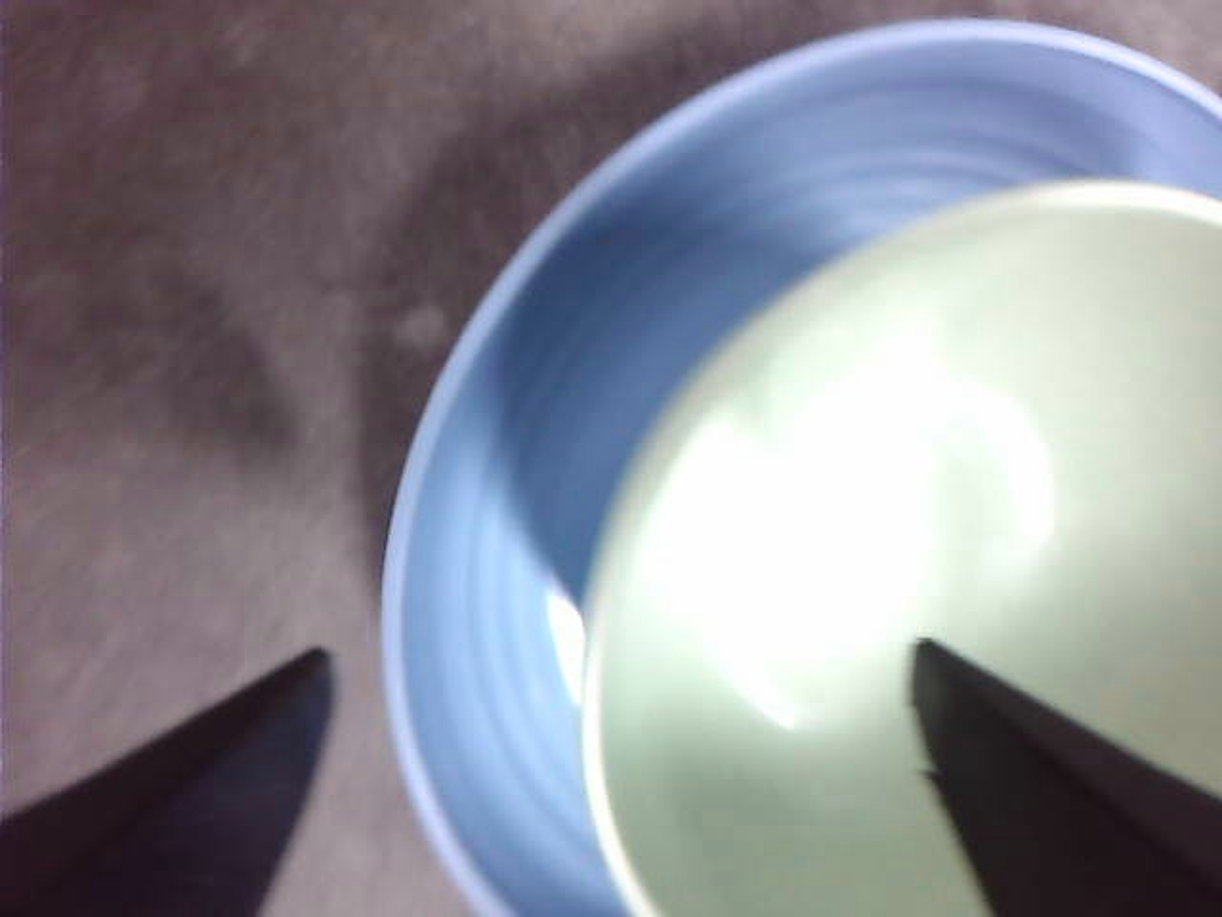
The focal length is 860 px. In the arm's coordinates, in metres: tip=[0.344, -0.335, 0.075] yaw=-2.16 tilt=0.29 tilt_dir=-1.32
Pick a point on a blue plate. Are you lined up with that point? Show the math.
Blue plate: pixel (863, 132)
Where the gripper would land: (623, 651)
Gap right in the picture ~ 0.046 m
Gap up in the picture ~ 0.081 m
Picture right, in the arm's axes = (cos(yaw), sin(yaw)) = (cos(-2.16), sin(-2.16)) = (-0.556, -0.831)
Picture up, in the arm's axes = (-sin(yaw), cos(yaw)) = (0.831, -0.556)
Move = gap right * picture right + gap up * picture up = 0.046 * (-0.556, -0.831) + 0.081 * (0.831, -0.556) = (0.042, -0.083) m
New position = tip + move = (0.344, -0.335) + (0.042, -0.083) = (0.386, -0.418) m
Distance to move = sqrt(0.042**2 + (-0.083)**2) = 0.093 m
Lined up (within 0.02 m)? 0.093 >= 0.02, so no
